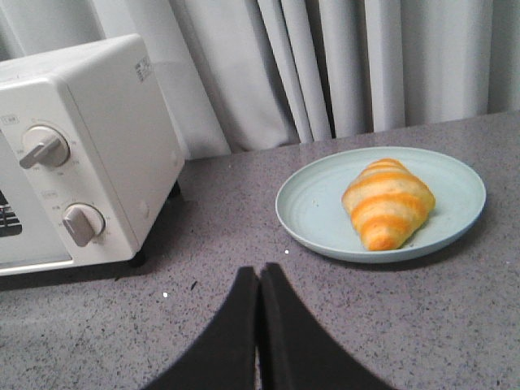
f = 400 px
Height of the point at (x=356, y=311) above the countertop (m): 0.000
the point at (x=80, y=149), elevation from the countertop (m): 0.147
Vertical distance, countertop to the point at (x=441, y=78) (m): 0.057
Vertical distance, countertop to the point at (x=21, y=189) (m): 0.118
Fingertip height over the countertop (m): 0.163
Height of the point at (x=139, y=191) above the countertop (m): 0.075
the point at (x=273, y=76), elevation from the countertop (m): 0.102
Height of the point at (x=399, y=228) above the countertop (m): 0.027
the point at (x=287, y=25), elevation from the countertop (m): 0.171
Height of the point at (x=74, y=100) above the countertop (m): 0.184
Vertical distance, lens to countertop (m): 0.245
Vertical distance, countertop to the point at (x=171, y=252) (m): 0.000
